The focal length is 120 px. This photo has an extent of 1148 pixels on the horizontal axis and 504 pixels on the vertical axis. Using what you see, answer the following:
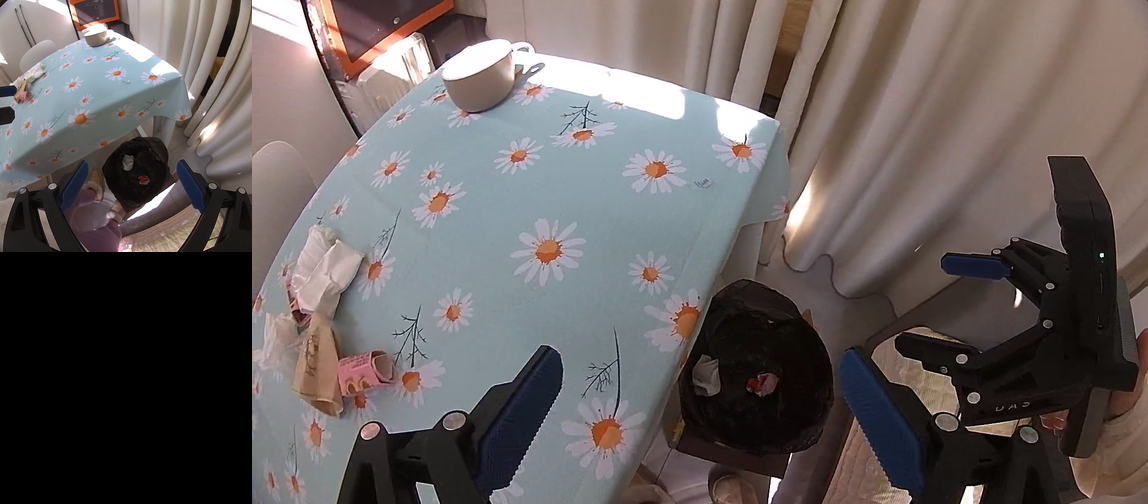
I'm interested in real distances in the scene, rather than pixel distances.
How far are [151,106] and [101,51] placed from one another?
11.61 inches

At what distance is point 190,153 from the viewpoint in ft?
2.823

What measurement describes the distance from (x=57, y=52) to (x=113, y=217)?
107.5 centimetres

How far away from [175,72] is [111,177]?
454 millimetres

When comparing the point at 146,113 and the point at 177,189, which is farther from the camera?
the point at 177,189

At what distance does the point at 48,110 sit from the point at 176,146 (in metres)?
0.918

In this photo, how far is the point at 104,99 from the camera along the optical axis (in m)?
0.262

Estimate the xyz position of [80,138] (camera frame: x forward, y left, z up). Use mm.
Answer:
(297, 118, -33)

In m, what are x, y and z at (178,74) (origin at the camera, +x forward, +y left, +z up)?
(0.284, -0.141, 0.143)

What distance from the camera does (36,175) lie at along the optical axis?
1.065ft

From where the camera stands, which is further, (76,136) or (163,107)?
(163,107)

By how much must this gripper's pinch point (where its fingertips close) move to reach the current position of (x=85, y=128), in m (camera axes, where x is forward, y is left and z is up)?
(0.142, 0.103, 0.035)

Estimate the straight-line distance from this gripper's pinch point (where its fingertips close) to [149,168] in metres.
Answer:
0.482

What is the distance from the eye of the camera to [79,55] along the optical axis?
1.343 feet

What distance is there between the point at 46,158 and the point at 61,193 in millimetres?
295

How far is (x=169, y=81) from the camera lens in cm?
27.8

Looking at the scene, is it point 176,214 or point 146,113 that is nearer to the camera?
point 146,113

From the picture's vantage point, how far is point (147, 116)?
0.382 meters

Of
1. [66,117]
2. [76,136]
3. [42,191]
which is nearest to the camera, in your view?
[42,191]

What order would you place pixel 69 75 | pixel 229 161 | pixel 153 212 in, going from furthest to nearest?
pixel 153 212, pixel 229 161, pixel 69 75

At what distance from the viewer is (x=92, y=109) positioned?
25.3 cm

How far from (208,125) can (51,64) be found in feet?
3.011

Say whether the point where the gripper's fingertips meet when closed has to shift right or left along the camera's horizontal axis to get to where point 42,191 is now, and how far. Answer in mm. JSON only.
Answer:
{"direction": "left", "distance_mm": 68}

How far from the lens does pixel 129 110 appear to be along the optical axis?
0.990ft

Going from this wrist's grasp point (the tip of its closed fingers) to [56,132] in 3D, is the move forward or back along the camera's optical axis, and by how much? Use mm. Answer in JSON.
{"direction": "forward", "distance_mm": 110}

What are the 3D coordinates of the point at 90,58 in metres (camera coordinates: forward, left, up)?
(0.375, 0.133, 0.248)

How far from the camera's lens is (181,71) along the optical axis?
0.618 m
